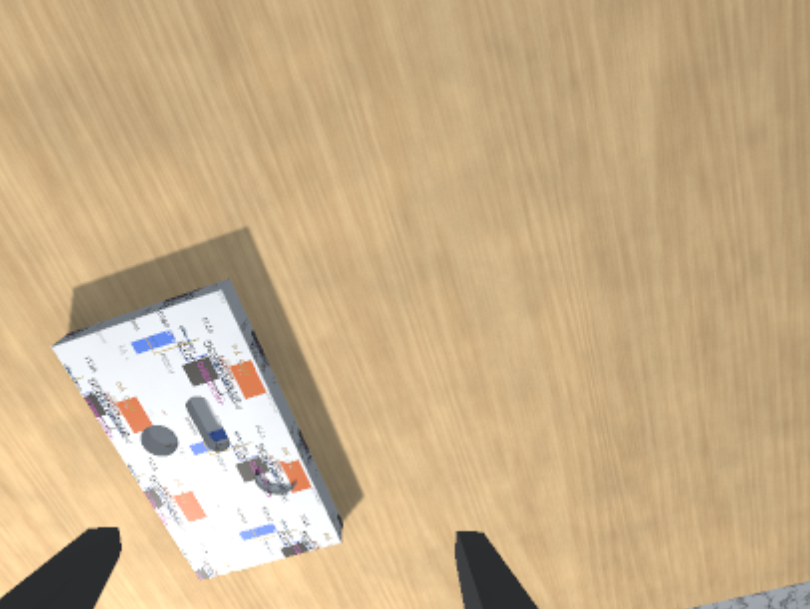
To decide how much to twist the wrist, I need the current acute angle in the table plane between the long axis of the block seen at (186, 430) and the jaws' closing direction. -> 70°
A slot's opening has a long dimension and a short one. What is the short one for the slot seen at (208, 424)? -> 1.6 cm
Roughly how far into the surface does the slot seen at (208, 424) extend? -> 0.9 cm
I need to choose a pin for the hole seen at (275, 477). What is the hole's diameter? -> 3.0 cm
